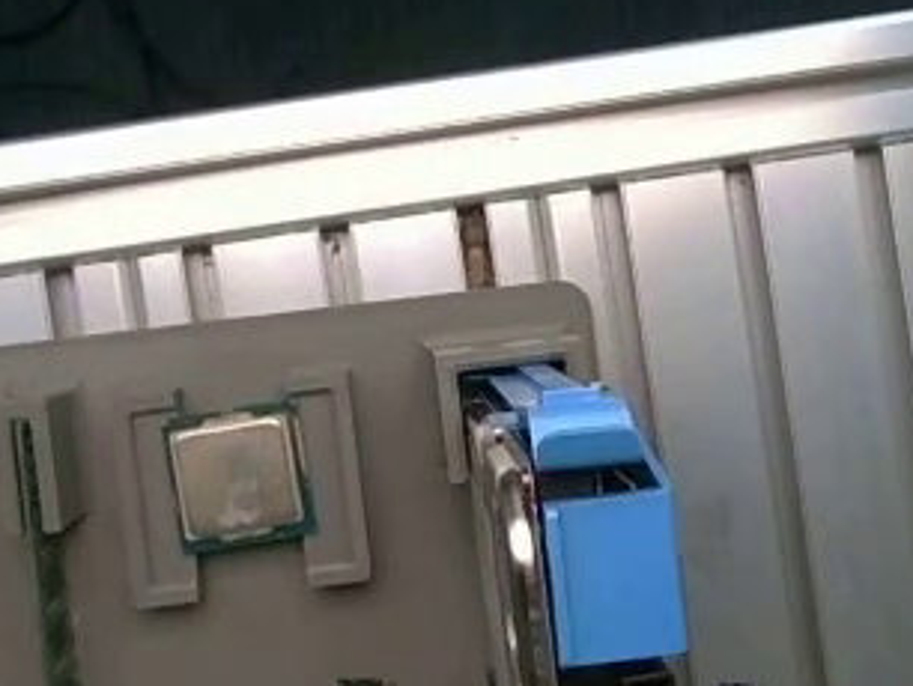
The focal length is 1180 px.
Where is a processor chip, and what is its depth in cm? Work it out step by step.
Pixel: (237, 460)
Edge pixels: (229, 412), (249, 545)
Size in pixels = sqrt((249 - 229)^2 + (545 - 412)^2) = 134 px
Real size: about 3.7 cm
Depth = focal length * real size / size in pixels = 1180 * 3.7 / 134 = 32.6 cm
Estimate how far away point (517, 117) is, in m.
0.347
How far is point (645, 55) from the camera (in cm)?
34.7
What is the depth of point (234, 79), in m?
1.156
